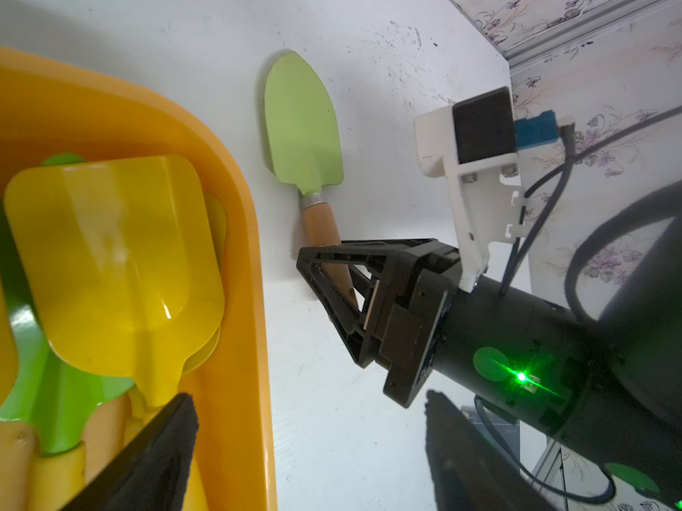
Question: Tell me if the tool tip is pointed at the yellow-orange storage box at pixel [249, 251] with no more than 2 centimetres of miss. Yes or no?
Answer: No

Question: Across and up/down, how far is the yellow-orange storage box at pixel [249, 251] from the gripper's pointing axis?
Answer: Left 1.2 inches; up 0.9 inches

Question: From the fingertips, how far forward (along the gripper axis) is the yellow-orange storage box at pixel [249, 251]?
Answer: 2.1 inches

